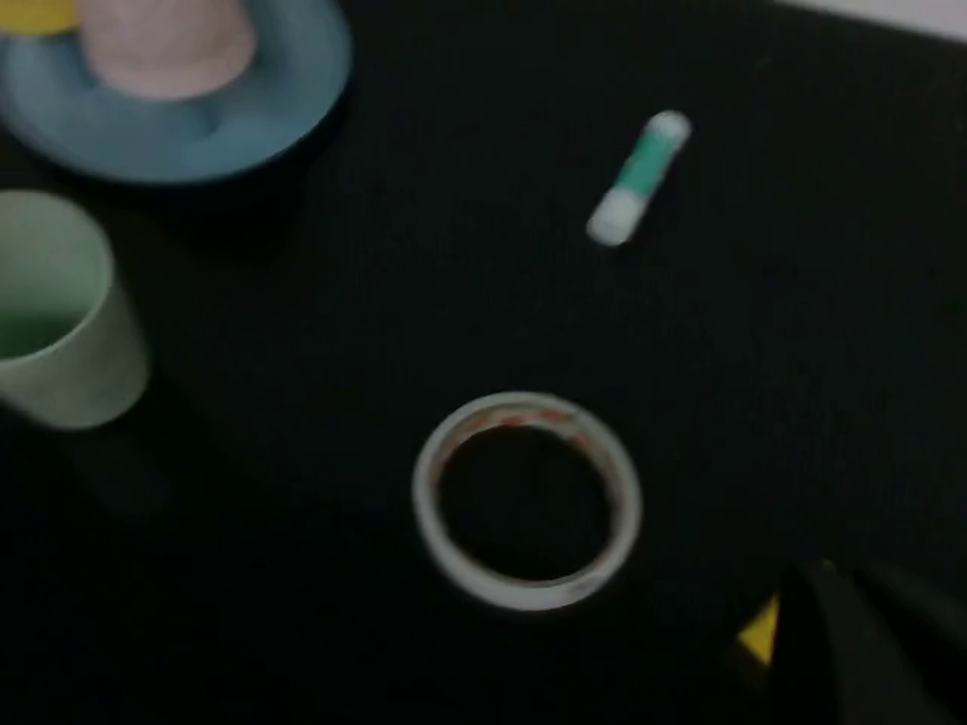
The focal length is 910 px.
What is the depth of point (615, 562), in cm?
38.0
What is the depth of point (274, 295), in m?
0.455
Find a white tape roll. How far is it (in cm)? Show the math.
Position in the image: (549, 414)
Edge pixels: (414, 502), (641, 502)
Size in pixels = 641 - 414 = 227 px
Actual size ≈ 9.8 cm
Depth = focal length × actual size / size in pixels = 910 × 9.8 / 227 = 39.3 cm
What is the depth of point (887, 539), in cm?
41.1
